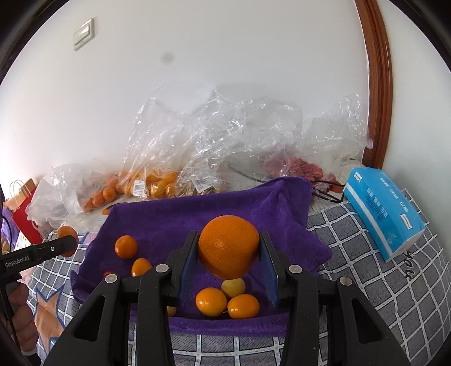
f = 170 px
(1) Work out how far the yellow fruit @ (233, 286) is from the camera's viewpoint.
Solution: ~16.9 cm
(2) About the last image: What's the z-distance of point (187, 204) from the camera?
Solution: ~29.4 cm
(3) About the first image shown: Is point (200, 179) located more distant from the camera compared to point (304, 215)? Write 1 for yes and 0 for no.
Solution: 1
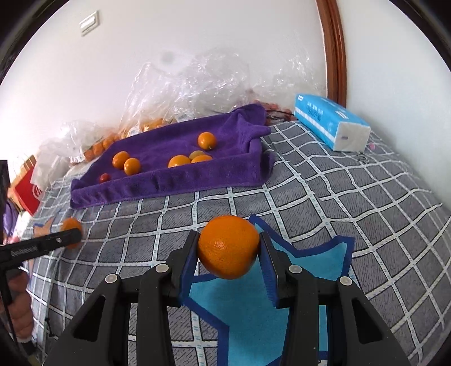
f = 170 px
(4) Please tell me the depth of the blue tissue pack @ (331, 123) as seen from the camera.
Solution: ~22.4 cm
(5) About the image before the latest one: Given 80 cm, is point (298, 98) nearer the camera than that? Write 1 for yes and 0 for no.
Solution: 1
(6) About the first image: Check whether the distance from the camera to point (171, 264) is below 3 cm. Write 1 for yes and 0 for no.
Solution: 0
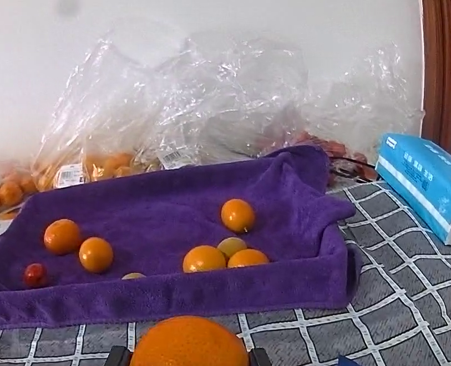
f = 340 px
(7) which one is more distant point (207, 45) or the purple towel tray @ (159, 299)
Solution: point (207, 45)
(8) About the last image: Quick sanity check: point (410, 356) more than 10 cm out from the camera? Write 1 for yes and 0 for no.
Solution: 1
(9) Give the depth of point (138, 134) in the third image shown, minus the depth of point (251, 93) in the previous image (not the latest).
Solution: 11.6 cm
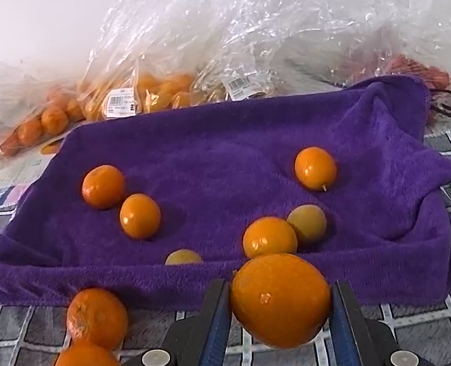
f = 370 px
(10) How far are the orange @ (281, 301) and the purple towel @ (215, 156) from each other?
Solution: ~25.1 cm
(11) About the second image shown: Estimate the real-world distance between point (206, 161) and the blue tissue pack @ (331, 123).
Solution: ~20.3 cm
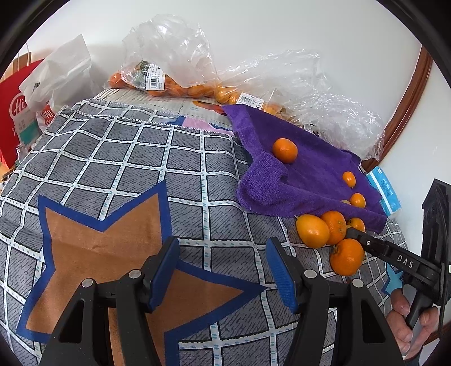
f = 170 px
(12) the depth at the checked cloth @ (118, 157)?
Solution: ~15.5 cm
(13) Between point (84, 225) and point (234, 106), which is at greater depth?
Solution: point (234, 106)
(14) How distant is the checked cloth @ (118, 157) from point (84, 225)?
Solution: ~8.4 cm
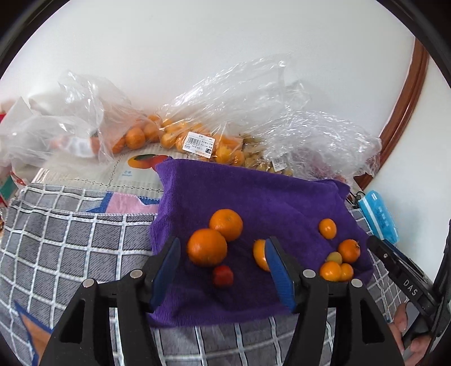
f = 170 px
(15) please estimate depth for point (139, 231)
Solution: ~18.4 cm
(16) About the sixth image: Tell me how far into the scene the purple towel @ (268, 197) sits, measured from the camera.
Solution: ~28.4 cm
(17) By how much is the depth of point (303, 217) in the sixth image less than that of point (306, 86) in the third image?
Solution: 13.2 cm
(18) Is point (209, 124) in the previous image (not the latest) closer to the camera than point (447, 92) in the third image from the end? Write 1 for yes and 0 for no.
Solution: 1
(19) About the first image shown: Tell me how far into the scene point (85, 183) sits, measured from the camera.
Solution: ~31.7 cm
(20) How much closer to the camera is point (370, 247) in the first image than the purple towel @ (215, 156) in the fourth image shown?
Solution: 17.0 cm
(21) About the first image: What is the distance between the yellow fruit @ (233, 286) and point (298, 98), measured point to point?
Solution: ~40.5 cm
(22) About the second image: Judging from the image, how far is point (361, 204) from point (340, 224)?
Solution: ~5.4 cm
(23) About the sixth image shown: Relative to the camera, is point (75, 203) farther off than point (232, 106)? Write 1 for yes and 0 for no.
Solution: 0
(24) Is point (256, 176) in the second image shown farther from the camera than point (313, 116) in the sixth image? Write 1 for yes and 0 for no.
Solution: 0
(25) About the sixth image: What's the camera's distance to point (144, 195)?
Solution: ~22.5 cm
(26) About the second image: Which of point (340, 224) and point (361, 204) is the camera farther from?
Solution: point (361, 204)
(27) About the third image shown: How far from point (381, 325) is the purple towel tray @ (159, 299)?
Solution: ~16.2 cm
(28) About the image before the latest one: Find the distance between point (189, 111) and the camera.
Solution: ~26.8 cm
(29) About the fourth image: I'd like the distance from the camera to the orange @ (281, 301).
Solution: ~10.3 cm
